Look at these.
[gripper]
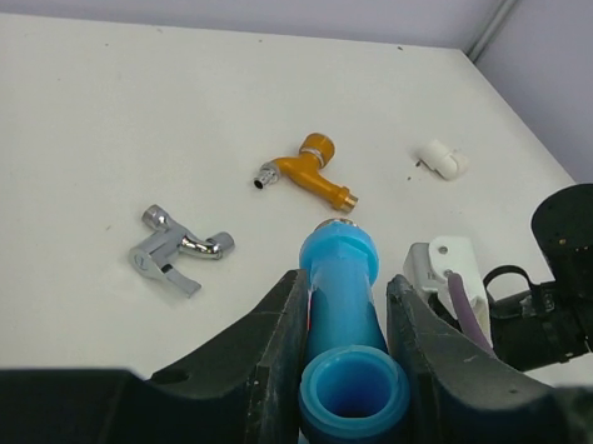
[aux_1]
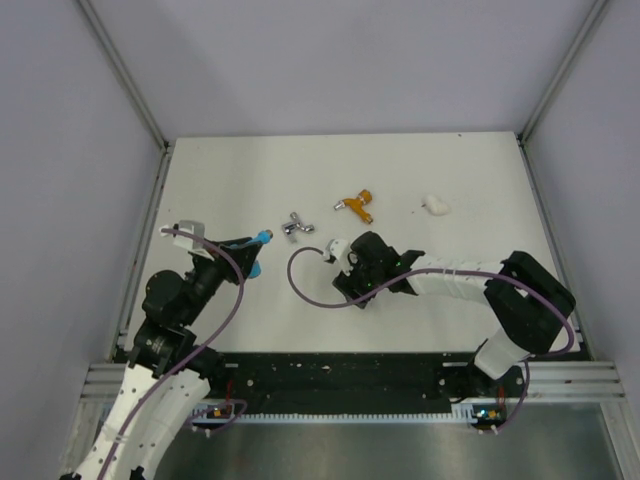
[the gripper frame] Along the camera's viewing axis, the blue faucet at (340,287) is 5.3 inches out.
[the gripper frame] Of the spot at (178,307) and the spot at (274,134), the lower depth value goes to the spot at (178,307).
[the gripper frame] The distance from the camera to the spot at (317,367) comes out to 3.8 inches.
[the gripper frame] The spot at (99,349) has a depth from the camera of 15.2 inches.
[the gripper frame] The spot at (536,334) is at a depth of 12.8 inches.
